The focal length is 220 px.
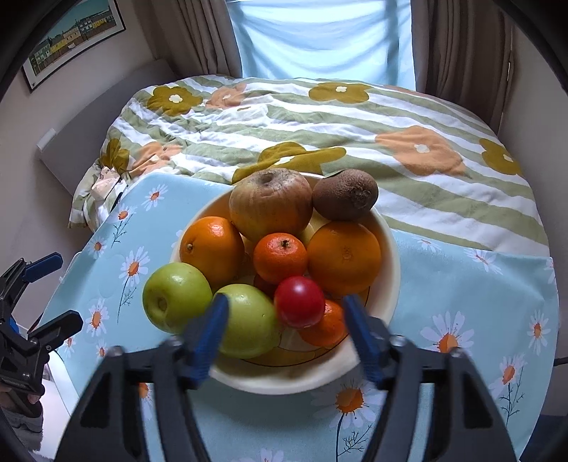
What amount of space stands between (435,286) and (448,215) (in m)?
0.343

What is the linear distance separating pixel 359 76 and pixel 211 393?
1.494 meters

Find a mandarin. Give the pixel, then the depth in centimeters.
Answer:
(280,258), 14.3 centimeters

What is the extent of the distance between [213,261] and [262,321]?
62 mm

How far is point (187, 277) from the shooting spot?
134mm

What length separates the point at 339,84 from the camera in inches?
30.44

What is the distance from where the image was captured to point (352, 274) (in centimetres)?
14.2

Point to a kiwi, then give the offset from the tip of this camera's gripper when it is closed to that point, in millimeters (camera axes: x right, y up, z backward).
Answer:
[344,195], offset (40, 69, -14)

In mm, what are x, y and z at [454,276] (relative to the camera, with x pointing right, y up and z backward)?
(165, -32, -163)

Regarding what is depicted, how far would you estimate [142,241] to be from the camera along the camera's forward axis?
0.258 meters

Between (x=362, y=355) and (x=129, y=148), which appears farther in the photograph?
(x=129, y=148)

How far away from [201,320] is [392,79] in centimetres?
147.1

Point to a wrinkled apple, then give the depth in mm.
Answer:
[269, 206], 158 mm

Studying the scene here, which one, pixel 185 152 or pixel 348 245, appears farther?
pixel 185 152

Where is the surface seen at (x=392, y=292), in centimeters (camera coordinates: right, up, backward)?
(7.5, -3.5, -13.8)

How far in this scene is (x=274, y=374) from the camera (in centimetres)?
13.7

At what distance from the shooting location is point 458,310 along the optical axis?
14.6cm

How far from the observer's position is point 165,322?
122 millimetres

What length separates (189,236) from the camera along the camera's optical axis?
0.168m

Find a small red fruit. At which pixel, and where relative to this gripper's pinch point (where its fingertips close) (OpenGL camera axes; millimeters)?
(299, 302), offset (8, 1, 3)

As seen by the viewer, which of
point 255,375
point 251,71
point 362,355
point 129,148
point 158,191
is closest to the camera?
point 362,355

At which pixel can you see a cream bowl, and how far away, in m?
(392, 281), 0.142 m
